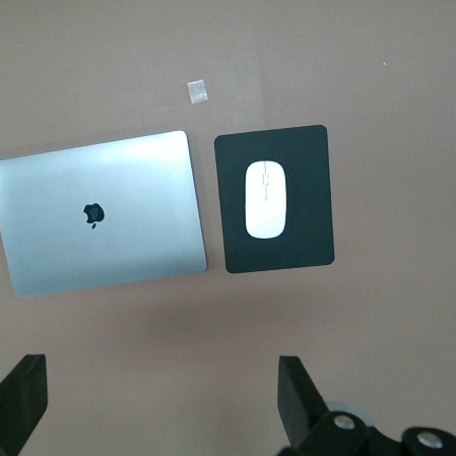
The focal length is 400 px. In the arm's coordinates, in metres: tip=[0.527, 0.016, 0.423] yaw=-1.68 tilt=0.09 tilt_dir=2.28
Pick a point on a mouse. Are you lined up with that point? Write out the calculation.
Mouse: pixel (264, 176)
Going straight down, the gripper lands at: (198, 215)
Gap right in the image: about 0.097 m
Gap up in the image: about 0.055 m
Image right, in the arm's axes = (cos(yaw), sin(yaw)) = (cos(-1.68), sin(-1.68)) = (-0.109, -0.994)
Image up, in the arm's axes = (-sin(yaw), cos(yaw)) = (0.994, -0.109)
Move = gap right * image right + gap up * image up = 0.097 * (-0.109, -0.994) + 0.055 * (0.994, -0.109) = (0.044, -0.102) m
New position = tip + move = (0.527, 0.016) + (0.044, -0.102) = (0.571, -0.086) m
Length of the move = sqrt(0.044^2 + (-0.102)^2) = 0.111 m
Lined up (within 0.02 m)? 0.111 >= 0.02, so no
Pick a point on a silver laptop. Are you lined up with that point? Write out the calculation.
Silver laptop: pixel (98, 214)
Going straight down, the gripper lands at: (198, 215)
Gap right in the image: about -0.149 m
Gap up in the image: about 0.002 m
Image right, in the arm's axes = (cos(yaw), sin(yaw)) = (cos(-1.68), sin(-1.68)) = (-0.109, -0.994)
Image up, in the arm's axes = (-sin(yaw), cos(yaw)) = (0.994, -0.109)
Move = gap right * image right + gap up * image up = -0.149 * (-0.109, -0.994) + 0.002 * (0.994, -0.109) = (0.018, 0.148) m
New position = tip + move = (0.527, 0.016) + (0.018, 0.148) = (0.545, 0.164) m
Length of the move = sqrt(0.018^2 + 0.148^2) = 0.149 m
Lined up (within 0.02 m)? 0.149 >= 0.02, so no
